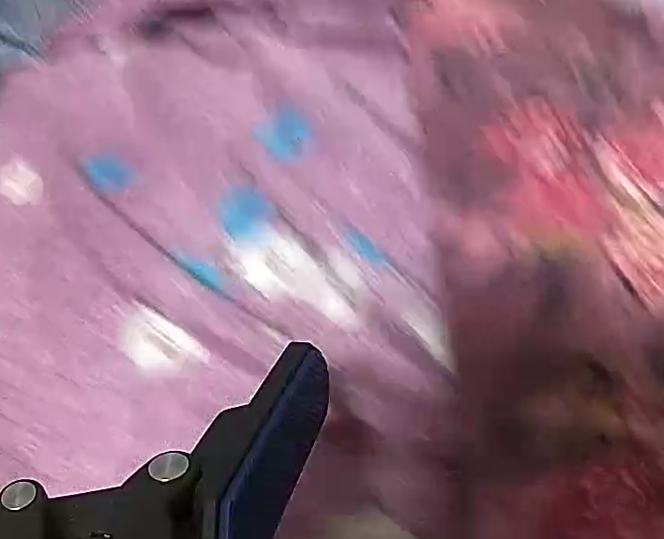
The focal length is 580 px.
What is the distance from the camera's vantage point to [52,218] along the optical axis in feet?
0.591

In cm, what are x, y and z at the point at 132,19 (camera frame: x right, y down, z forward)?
(-10.5, -11.6, 25.8)

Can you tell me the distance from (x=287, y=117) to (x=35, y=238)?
0.098m

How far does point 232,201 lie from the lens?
17.8 cm

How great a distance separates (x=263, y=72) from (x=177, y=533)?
18.3cm

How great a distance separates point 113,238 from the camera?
172 mm

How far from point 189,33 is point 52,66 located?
0.076 meters

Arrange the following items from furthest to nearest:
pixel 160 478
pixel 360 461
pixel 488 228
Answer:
pixel 488 228 > pixel 360 461 > pixel 160 478

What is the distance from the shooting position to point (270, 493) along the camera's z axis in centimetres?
9.3

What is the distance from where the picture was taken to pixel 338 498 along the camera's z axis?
0.126 m

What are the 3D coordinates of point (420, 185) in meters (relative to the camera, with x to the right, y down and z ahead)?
(0.027, -0.026, 0.177)

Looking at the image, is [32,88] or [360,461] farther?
[32,88]

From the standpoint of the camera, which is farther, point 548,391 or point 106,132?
point 106,132

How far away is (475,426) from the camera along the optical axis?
13.2 centimetres

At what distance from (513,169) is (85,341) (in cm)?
14.1

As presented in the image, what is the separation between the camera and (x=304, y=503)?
126mm

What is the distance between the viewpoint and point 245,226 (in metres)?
0.171

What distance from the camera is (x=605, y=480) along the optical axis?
0.119 m

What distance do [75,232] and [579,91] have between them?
185 millimetres

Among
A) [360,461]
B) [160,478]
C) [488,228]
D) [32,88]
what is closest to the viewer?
[160,478]

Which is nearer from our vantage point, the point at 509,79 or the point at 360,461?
the point at 360,461

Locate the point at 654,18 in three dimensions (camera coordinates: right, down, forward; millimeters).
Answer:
(149, -119, 227)

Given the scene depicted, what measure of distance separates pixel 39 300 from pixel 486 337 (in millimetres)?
129
